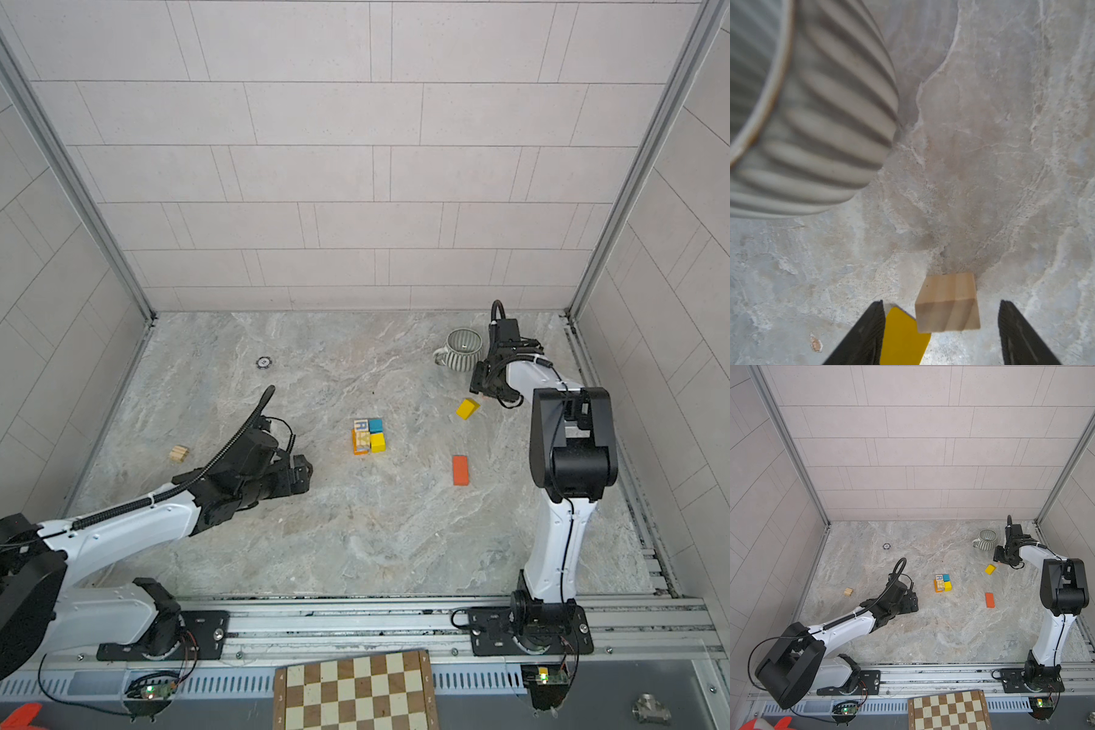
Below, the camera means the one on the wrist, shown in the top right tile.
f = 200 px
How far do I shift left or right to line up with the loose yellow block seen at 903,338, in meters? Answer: Left: 0.020 meters
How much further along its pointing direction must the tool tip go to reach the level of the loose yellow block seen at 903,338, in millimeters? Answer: 12 millimeters
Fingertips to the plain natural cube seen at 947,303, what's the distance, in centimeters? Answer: 0.6 centimeters
